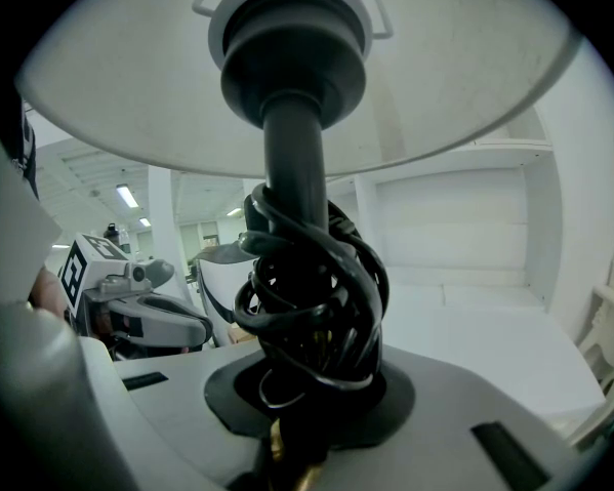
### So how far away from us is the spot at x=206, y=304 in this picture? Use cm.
about 92.6 cm

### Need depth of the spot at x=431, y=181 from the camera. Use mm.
about 535 mm

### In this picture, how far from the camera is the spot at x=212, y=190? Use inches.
about 131.4 in

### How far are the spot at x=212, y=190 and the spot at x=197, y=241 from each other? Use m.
about 1.911 m

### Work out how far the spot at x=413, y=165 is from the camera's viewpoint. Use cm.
about 44.4 cm

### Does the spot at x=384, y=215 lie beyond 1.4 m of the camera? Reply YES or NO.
NO

